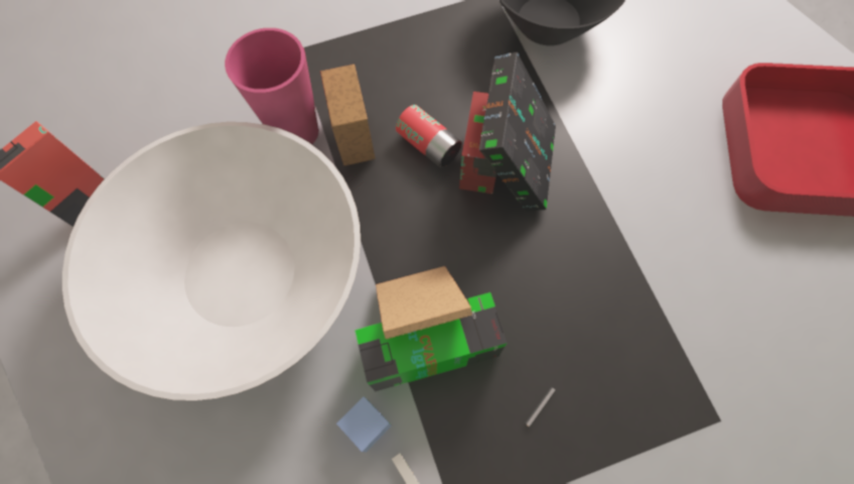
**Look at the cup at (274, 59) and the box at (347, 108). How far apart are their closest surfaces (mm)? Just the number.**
11

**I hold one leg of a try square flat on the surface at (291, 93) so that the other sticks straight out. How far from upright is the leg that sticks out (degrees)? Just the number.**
85

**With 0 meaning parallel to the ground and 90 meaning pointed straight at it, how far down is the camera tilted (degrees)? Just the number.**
68

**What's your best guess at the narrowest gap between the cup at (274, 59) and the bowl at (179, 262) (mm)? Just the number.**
9

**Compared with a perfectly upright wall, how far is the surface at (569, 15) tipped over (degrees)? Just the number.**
90

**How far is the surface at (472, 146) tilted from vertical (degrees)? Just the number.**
90

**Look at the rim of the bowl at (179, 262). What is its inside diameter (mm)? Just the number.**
233

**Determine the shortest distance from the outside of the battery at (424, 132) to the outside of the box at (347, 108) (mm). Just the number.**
26

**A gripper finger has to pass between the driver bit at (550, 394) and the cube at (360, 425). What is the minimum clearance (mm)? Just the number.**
112

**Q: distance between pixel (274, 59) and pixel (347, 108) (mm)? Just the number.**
86

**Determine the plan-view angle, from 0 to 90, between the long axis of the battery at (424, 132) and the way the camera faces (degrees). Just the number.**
44

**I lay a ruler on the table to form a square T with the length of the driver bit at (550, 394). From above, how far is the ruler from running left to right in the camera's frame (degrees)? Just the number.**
42

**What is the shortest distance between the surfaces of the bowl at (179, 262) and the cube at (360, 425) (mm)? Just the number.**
62

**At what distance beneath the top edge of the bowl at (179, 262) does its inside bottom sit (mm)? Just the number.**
66

